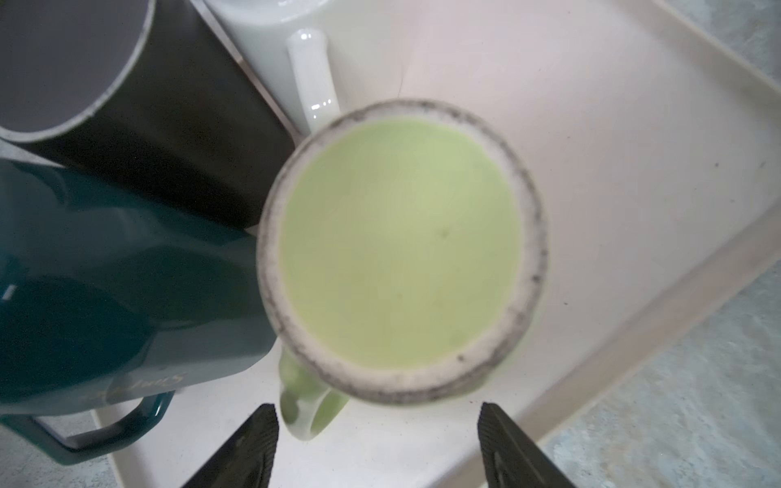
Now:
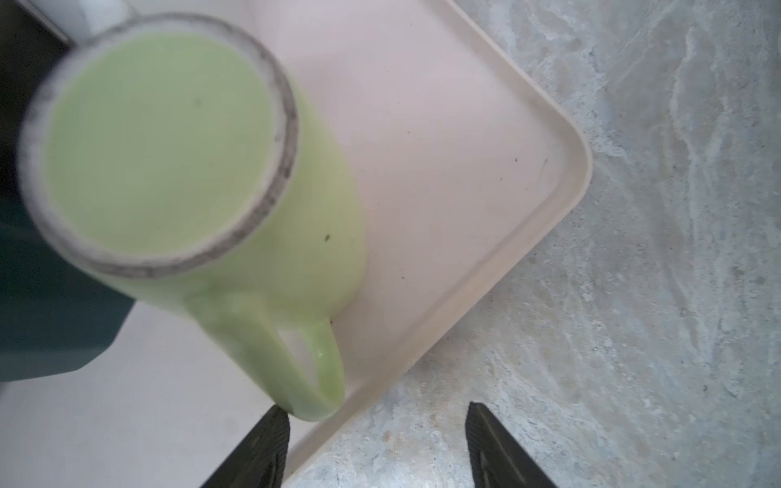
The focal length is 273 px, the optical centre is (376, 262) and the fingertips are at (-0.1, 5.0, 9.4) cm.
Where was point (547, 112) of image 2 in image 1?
[769, 105]
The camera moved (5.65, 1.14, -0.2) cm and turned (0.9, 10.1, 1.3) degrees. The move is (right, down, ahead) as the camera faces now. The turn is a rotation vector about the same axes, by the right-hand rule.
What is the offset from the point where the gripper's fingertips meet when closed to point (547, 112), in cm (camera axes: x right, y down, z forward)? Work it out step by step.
Match in image 1: (769, 105)
Lens distortion: small
Corrected for the turn = (769, 105) rotated by (-0.9, -10.1, -1.3) degrees = (645, 133)
Shift in x = 645 - 547 = 98 px
Pixels from centre = 645 - 376 = 269 px
Depth = (focal length × move right - pixels from centre × move ahead) / shift = (273 × 5.65 - 269 × (-0.2)) / 98 = (1542.45 - (-53.8)) / 98 = 1596.25 / 98 = 16.3 cm
Right of the camera ≈ 10.3 cm
Down from the camera ≈ -8.5 cm
Offset = (right, down, depth) - fingertips = (10.3, -8.5, 16.3) - (-0.1, 5.0, 9.4) = (10.4, -13.5, 6.9) cm
Between the fingers? no
